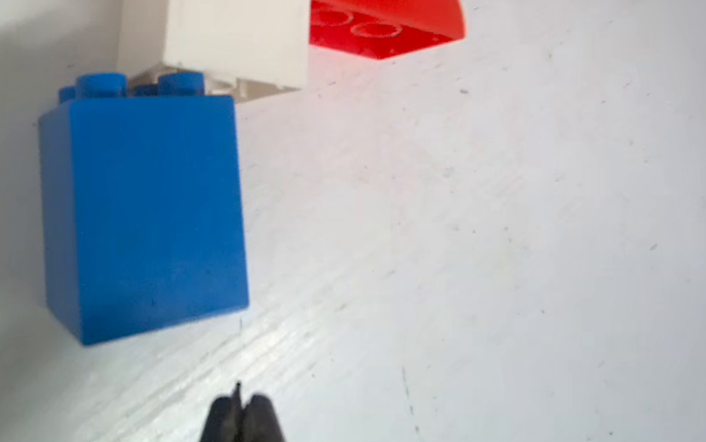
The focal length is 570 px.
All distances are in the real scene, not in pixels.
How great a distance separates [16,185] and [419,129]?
0.383 feet

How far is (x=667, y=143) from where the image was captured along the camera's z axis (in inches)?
10.93

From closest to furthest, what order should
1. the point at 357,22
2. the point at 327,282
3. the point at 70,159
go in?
the point at 70,159 → the point at 357,22 → the point at 327,282

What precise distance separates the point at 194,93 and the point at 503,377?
147mm

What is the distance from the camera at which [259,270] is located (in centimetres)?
14.9

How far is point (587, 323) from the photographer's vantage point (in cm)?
24.0

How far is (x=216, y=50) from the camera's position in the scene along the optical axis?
10.5cm

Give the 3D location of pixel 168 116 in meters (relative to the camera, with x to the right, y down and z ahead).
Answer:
(-0.033, -0.017, 0.097)

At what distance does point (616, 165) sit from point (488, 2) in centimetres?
8.9

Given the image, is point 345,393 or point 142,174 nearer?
point 142,174

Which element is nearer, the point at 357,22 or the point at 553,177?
the point at 357,22

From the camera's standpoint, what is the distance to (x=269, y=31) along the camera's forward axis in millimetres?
112

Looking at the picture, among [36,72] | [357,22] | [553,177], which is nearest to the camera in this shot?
[36,72]

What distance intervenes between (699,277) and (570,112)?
0.355ft

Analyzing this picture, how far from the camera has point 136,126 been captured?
93 mm

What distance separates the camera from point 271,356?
15.3cm

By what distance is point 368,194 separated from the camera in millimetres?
170

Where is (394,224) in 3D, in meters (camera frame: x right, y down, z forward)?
(0.011, 0.000, 0.177)

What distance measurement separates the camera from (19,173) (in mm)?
110

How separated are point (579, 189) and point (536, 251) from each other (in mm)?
34

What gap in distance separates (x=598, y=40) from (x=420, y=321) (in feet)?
0.449

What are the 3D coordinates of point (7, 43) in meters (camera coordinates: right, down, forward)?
(-0.072, -0.034, 0.105)
